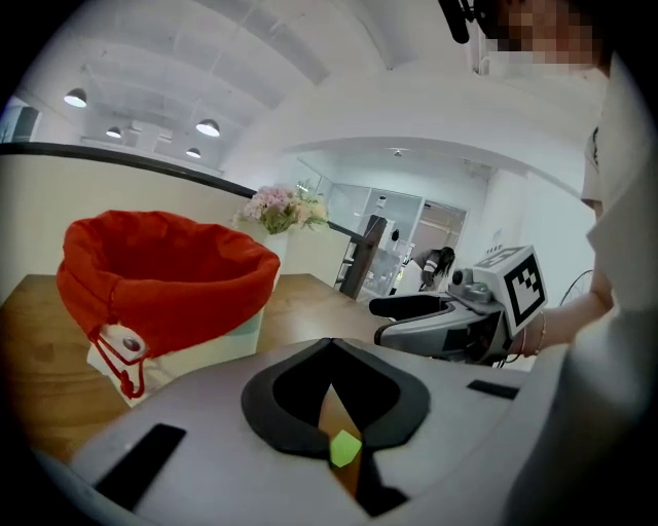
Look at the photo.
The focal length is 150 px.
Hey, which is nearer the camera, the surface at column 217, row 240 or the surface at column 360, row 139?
The surface at column 217, row 240
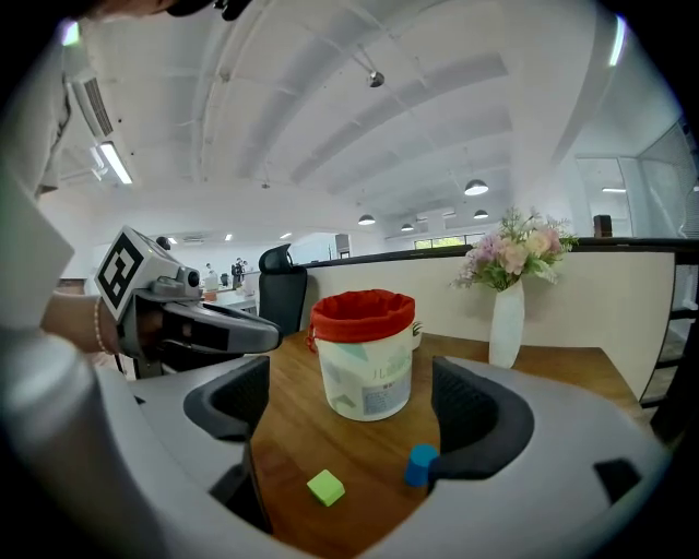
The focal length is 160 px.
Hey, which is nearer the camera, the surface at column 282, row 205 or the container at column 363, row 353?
The container at column 363, row 353
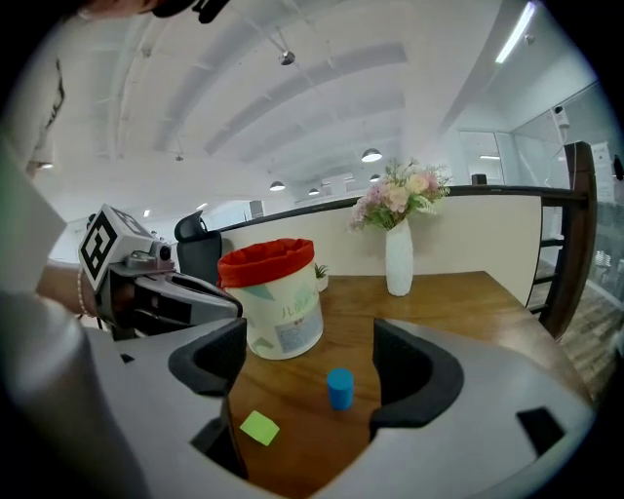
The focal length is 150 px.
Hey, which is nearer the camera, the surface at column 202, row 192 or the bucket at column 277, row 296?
The bucket at column 277, row 296
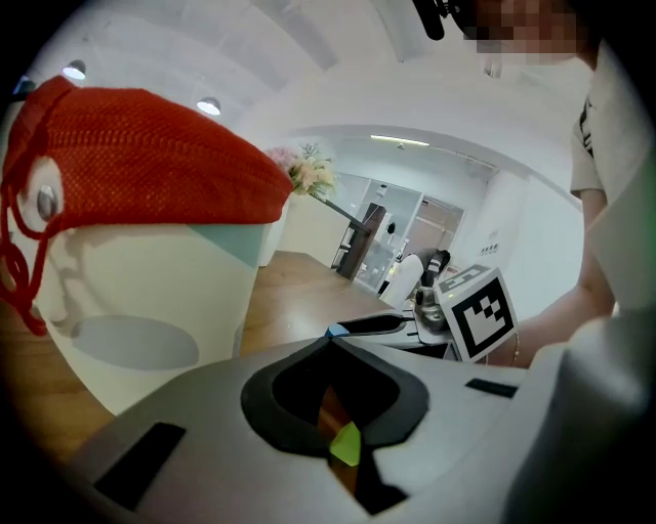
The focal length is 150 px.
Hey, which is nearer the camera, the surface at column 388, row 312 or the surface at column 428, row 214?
The surface at column 388, row 312
